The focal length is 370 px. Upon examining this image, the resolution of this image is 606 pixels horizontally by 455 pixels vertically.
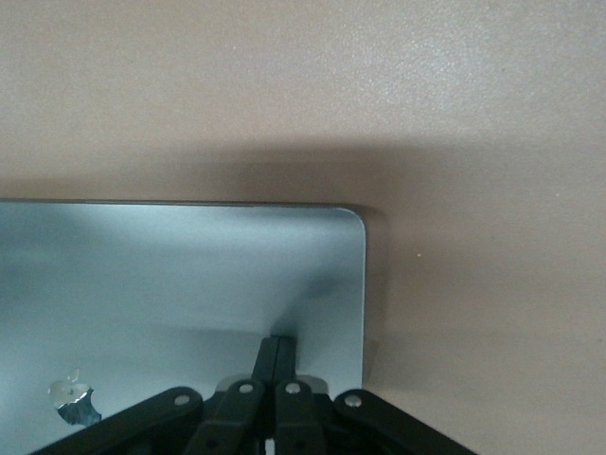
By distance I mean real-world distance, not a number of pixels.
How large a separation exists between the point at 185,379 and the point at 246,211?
92mm

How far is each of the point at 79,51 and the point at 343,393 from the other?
0.550 ft

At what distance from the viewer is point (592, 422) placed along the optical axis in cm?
14.9

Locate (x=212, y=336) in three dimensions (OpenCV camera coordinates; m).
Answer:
(-0.042, 0.049, 0.166)

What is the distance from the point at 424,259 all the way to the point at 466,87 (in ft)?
0.212

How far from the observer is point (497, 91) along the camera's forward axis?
125mm

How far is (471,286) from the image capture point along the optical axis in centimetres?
14.4

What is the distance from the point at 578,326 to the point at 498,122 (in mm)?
85

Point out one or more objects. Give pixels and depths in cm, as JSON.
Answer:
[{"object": "lid", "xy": [189, 275], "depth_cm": 16.0}]

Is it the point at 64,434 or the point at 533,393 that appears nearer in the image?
the point at 533,393

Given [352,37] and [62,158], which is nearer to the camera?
[352,37]

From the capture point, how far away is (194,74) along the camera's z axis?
14.4 centimetres

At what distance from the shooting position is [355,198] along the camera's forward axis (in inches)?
5.69

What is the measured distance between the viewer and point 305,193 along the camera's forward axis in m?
0.148

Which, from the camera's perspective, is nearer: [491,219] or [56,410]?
[491,219]

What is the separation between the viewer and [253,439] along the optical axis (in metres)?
0.104

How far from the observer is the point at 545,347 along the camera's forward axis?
0.145 meters

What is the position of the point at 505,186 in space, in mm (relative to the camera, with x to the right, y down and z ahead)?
(73, -16, 133)
